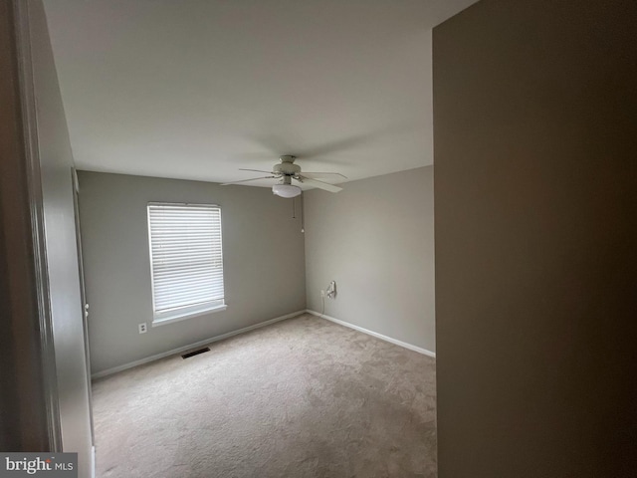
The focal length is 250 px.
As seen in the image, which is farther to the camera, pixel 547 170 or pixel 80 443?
pixel 80 443

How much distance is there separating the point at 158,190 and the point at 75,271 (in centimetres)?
228

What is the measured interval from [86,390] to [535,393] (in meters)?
2.27

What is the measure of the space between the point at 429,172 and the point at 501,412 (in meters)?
2.78

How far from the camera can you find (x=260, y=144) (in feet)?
7.14

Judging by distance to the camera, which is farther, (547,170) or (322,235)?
(322,235)

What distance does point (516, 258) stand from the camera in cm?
83

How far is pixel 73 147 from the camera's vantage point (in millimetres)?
2088

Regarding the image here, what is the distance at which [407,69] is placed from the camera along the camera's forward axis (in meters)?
1.23

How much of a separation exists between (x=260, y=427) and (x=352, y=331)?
2.20 metres

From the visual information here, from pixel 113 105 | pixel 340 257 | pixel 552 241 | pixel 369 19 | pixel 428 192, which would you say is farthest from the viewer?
pixel 340 257

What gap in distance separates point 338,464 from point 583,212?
204cm

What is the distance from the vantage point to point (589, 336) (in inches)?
27.8

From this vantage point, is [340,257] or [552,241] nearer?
[552,241]

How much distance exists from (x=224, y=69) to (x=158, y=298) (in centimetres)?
312

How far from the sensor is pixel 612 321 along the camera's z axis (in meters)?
0.67

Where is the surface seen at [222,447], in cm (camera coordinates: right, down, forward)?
(-72, 157, 190)

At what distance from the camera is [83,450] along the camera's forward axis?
1099mm

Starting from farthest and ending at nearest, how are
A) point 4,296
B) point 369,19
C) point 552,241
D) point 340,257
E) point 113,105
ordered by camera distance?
point 340,257
point 113,105
point 369,19
point 552,241
point 4,296

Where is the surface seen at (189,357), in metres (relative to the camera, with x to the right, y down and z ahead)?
(-1.67, 1.53, 3.28)

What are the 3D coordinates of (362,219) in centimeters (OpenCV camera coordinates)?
(68, -30, 389)

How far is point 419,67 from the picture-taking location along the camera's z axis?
122 centimetres

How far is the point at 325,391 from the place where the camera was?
8.29 feet
